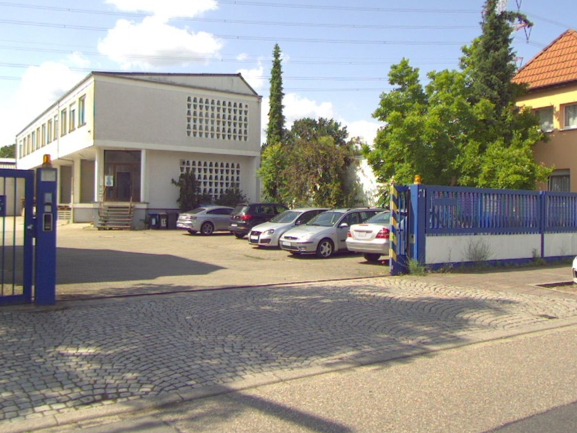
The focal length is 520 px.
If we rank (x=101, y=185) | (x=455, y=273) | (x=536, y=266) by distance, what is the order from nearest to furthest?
(x=455, y=273) → (x=536, y=266) → (x=101, y=185)

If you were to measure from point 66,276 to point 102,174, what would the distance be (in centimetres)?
2164

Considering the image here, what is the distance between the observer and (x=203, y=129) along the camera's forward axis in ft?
108

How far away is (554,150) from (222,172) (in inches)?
764

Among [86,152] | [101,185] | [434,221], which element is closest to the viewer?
[434,221]

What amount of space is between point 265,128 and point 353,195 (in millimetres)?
8067

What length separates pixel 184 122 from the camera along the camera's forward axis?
3147 cm

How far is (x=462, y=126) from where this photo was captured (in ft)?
65.3

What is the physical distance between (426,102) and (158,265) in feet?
48.1

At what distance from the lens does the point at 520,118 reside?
70.1 ft

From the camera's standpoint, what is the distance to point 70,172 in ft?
140

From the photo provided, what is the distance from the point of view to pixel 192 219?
83.8 feet

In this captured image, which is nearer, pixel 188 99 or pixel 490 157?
pixel 490 157

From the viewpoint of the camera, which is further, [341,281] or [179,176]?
[179,176]

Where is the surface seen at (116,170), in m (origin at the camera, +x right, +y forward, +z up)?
(-12.08, 35.45, 3.06)

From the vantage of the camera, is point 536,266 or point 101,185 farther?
point 101,185

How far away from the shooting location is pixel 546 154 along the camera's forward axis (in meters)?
22.0

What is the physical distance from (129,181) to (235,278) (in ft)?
73.4

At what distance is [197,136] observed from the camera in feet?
105

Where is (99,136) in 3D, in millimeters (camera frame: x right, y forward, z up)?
(-10705, 28313, 4334)

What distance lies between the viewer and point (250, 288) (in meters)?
9.21

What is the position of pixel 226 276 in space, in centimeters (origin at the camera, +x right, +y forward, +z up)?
(-132, 1084, -120)

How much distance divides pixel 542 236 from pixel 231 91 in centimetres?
2284
